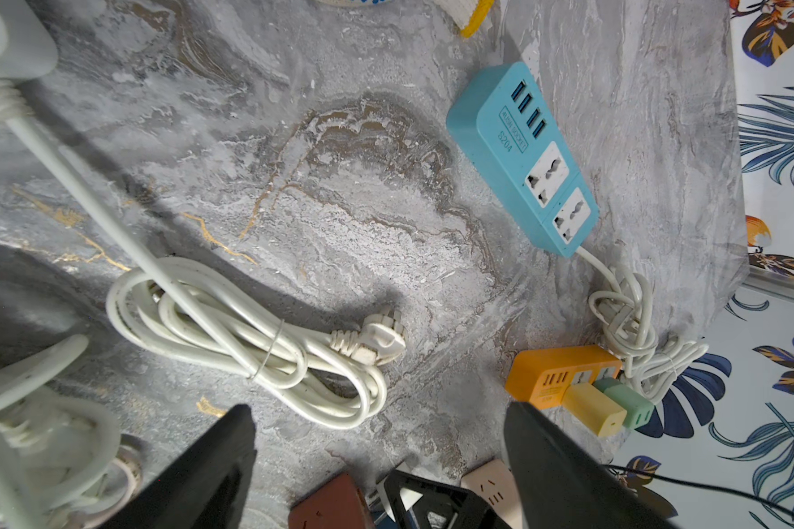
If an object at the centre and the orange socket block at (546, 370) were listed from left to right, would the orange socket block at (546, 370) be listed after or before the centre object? After
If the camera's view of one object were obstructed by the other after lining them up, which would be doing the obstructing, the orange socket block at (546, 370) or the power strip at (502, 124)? The power strip
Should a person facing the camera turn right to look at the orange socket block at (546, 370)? No
